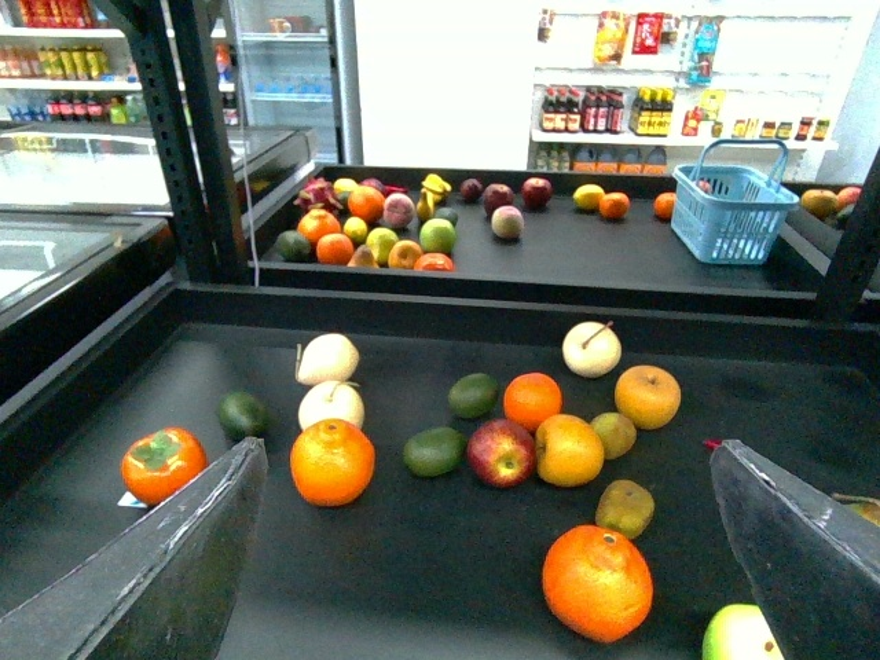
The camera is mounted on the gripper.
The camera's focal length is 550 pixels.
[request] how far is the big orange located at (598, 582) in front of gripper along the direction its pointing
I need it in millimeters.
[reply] 231
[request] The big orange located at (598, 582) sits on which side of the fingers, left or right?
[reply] right
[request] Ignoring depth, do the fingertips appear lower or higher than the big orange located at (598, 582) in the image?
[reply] higher
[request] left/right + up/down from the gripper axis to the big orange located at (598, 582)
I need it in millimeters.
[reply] right 131; down 357
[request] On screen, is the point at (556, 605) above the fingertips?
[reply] no
